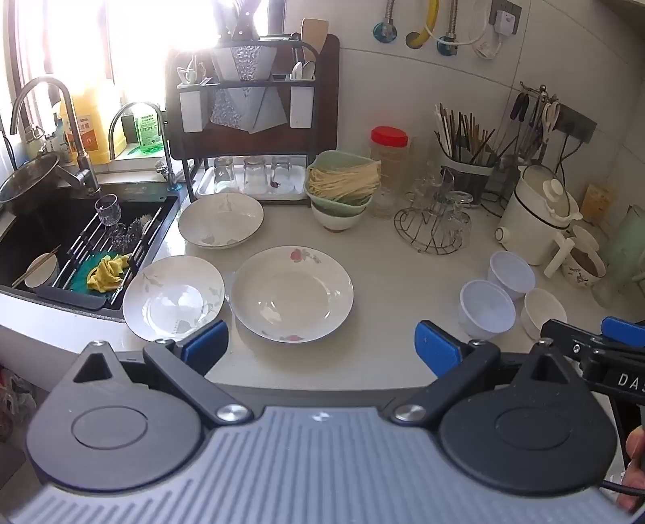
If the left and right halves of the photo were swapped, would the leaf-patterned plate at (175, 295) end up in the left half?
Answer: No
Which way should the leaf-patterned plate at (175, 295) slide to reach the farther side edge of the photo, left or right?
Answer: Right
